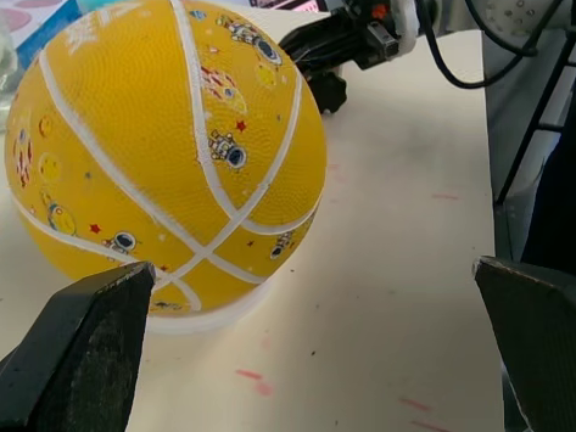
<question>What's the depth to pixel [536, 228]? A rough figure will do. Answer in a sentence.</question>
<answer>From the viewpoint of this photo, pixel [536, 228] is 946 mm away.</answer>
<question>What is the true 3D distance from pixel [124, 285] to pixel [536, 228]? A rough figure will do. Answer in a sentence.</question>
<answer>The straight-line distance between pixel [124, 285] and pixel [536, 228] is 1007 mm.</answer>
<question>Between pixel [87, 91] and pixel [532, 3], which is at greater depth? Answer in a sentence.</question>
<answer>Given pixel [87, 91] and pixel [532, 3], the farther one from the lens is pixel [532, 3].</answer>
